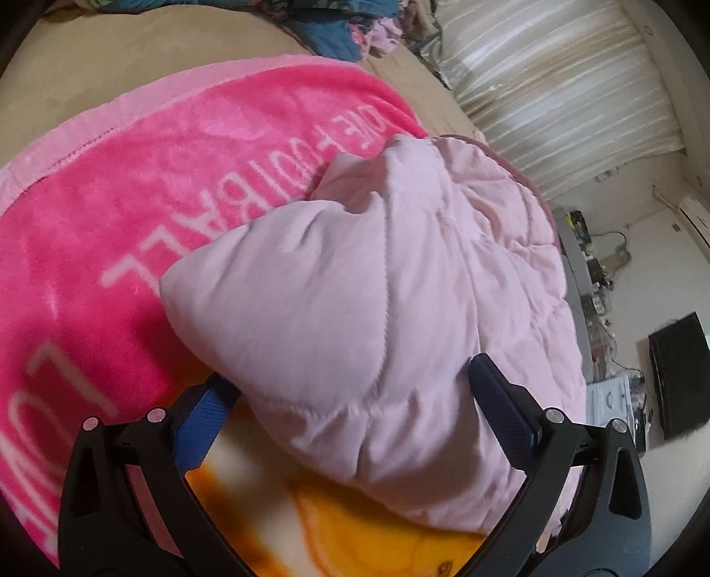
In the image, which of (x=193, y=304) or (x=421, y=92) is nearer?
(x=193, y=304)

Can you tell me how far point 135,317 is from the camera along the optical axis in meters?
0.099

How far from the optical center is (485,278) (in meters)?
0.131

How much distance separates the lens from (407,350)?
0.076m

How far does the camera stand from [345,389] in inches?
2.80

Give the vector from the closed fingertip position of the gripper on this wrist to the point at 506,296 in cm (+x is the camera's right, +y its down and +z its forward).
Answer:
(8.2, -2.7, 0.1)

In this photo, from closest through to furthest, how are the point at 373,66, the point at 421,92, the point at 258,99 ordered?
the point at 258,99
the point at 373,66
the point at 421,92

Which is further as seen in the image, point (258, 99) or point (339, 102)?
point (339, 102)

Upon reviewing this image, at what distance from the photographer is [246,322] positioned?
6.6cm

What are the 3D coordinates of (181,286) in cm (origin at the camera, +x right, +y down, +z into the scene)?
(-5.0, 0.1, 6.7)

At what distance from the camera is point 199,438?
6.7cm

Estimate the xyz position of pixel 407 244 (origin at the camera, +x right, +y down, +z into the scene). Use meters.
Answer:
(0.017, -0.012, 0.088)

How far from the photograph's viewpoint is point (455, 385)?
93 millimetres

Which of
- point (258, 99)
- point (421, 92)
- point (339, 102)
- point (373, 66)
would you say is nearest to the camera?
point (258, 99)

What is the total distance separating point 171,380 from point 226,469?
0.167 ft

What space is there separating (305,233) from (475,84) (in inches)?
97.49

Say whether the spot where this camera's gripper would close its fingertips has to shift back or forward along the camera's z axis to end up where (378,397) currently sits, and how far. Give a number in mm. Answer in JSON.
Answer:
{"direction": "back", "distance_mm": 56}

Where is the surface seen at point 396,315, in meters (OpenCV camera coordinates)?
(0.012, 0.009, 0.077)

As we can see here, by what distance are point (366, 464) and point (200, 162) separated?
7.66 inches

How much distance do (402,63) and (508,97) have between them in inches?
64.41

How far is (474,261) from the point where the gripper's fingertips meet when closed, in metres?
0.078

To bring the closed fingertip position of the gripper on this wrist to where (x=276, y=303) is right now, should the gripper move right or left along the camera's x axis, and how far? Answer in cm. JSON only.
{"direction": "left", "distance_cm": 2.0}

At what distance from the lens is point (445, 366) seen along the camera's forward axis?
88 mm

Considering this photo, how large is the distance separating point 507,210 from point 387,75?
0.544m

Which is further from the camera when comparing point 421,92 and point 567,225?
point 567,225

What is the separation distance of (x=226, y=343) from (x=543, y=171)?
2.808 m

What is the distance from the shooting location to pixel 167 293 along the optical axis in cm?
6.8
